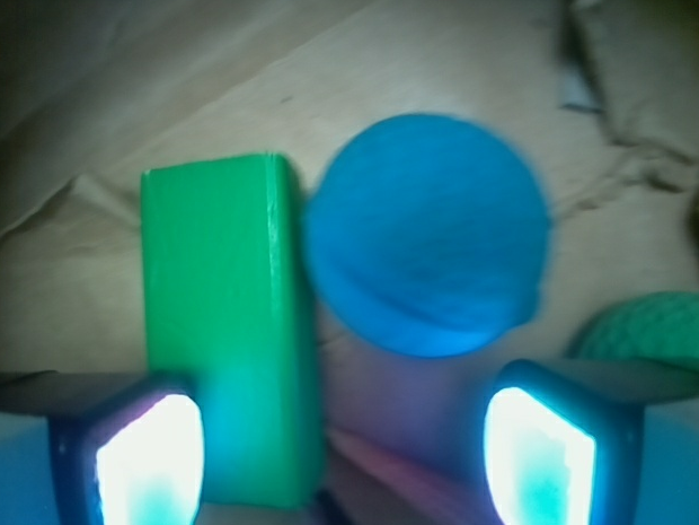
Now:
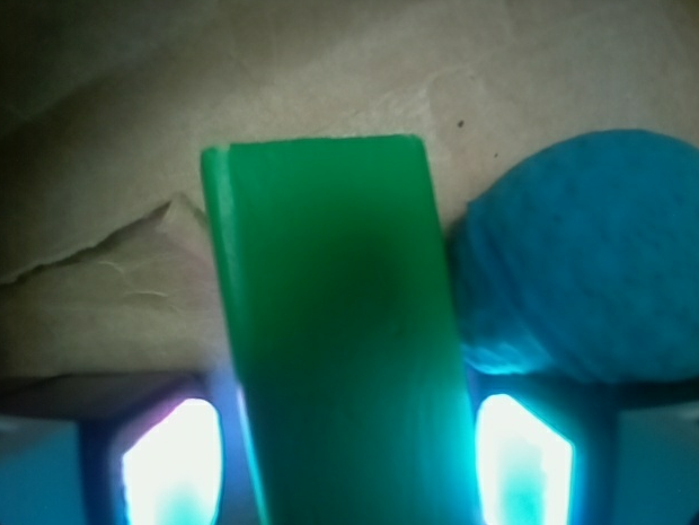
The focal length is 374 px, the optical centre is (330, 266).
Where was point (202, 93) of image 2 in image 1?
[107, 106]
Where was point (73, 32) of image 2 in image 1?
[21, 77]
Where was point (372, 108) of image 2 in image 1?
[219, 100]
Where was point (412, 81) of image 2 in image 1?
[243, 78]
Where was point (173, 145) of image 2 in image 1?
[91, 143]
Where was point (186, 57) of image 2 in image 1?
[95, 84]
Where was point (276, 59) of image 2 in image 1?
[153, 77]
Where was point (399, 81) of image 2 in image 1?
[235, 80]
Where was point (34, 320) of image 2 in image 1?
[8, 278]
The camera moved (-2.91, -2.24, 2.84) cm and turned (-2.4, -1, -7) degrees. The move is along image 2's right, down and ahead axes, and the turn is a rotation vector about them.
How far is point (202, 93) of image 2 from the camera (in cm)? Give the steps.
In image 1: (107, 106)
Lens distortion: too large to triangulate
Estimated depth ≈ 6.6 cm
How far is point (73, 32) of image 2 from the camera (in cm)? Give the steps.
In image 1: (21, 77)
Lens distortion: too large to triangulate
Estimated depth ≈ 6.6 cm
